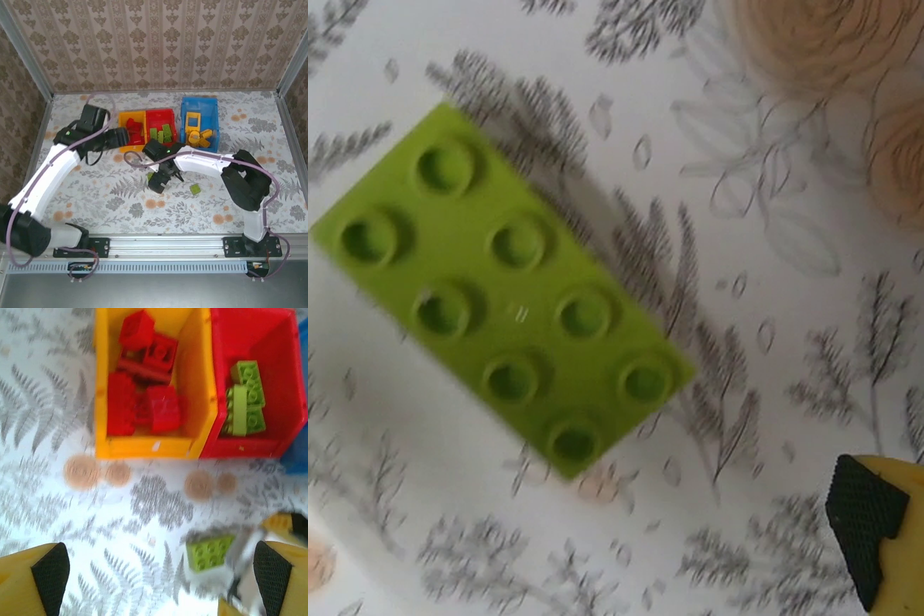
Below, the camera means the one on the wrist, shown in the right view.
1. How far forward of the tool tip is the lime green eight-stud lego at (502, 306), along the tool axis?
0.010 m
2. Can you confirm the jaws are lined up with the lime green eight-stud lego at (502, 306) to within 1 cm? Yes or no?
No
